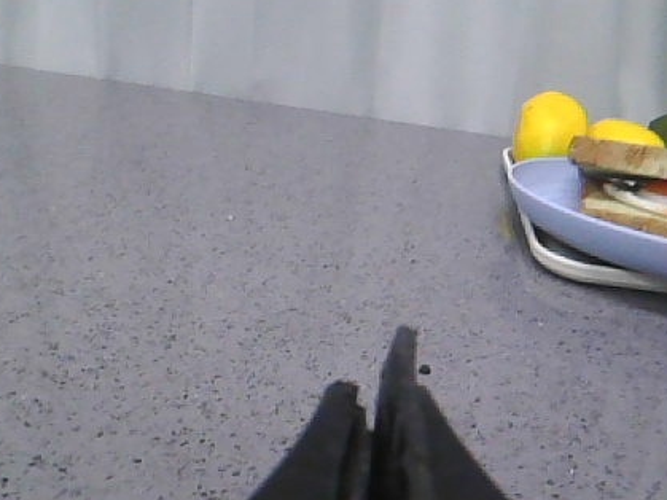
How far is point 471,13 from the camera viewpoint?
74.1cm

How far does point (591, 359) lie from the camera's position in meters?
0.383

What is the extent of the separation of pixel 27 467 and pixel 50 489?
0.015 m

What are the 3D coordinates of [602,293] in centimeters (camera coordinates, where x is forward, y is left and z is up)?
(45.6, -16.0, -2.6)

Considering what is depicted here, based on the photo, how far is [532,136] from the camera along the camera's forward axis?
63.2cm

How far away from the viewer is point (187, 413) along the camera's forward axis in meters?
0.314

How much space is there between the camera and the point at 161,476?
27.9 centimetres

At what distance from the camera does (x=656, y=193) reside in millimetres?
497

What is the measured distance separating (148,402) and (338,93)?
0.520 m

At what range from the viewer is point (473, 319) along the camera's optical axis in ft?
1.346

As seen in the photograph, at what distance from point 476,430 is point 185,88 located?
0.575 meters

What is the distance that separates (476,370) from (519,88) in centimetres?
47.3

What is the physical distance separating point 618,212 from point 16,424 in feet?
1.182

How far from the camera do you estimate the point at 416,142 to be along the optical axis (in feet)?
2.390

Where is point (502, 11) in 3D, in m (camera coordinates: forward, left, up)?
(0.737, -0.160, 0.225)

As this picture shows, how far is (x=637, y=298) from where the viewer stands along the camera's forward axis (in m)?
0.456

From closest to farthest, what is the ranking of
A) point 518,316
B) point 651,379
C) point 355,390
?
point 355,390 → point 651,379 → point 518,316

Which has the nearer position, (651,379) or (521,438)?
(521,438)

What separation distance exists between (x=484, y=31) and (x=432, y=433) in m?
0.699

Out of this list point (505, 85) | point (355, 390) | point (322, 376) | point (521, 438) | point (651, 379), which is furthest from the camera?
point (505, 85)

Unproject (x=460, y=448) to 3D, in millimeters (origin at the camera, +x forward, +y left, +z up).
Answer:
(98, -16, -25)

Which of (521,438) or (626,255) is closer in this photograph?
(521,438)

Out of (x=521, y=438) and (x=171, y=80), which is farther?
(x=171, y=80)
